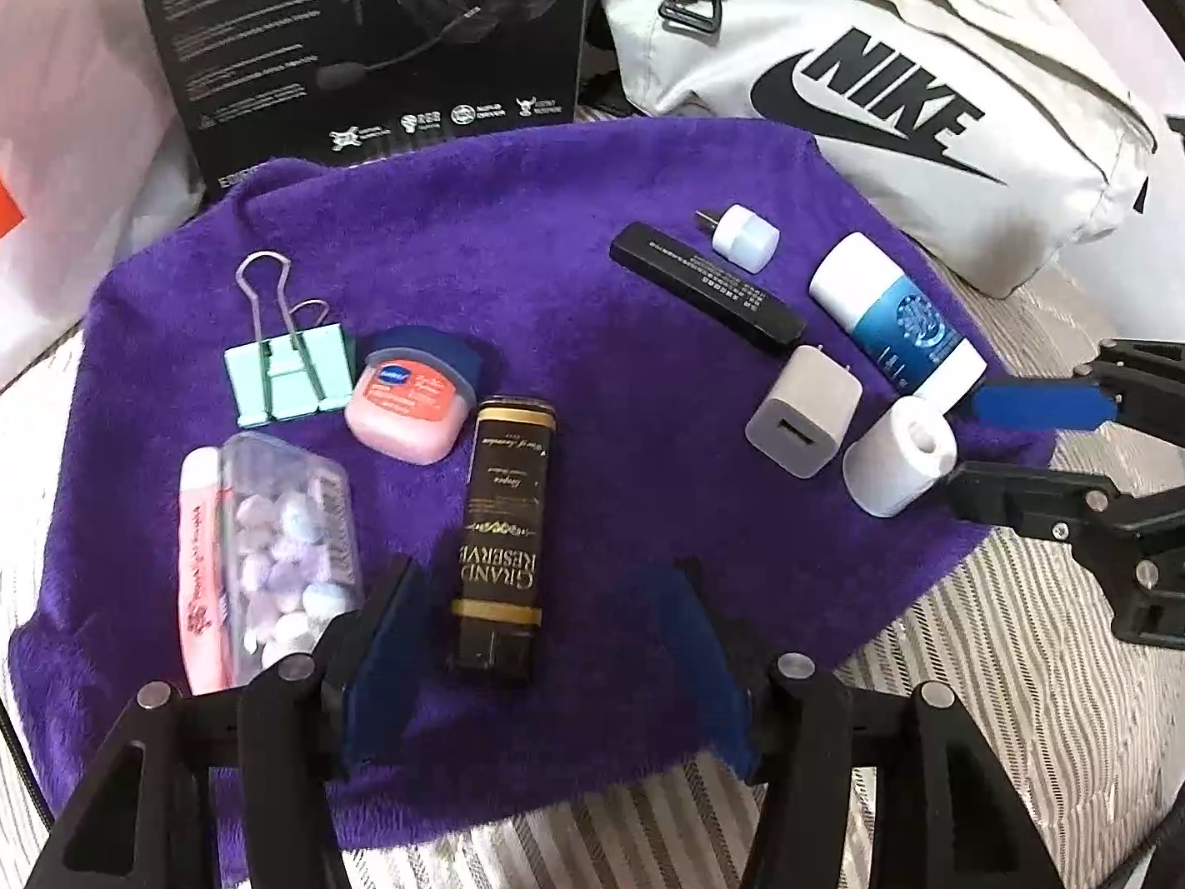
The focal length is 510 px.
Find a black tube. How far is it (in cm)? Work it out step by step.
Pixel: (505, 530)
Edge pixels: (460, 536), (543, 543)
Apparent size = sqrt((543 - 460)^2 + (543 - 536)^2) = 83 px
Actual size ≈ 2.2 cm
Distance from the camera = focal length * actual size / apparent size = 510 * 2.2 / 83 = 13.5 cm
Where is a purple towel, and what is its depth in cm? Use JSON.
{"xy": [520, 226], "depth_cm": 19.9}
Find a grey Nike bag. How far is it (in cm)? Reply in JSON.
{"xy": [887, 67], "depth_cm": 15.8}
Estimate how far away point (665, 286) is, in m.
0.184
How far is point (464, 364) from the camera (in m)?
0.145
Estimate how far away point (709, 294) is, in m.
0.174
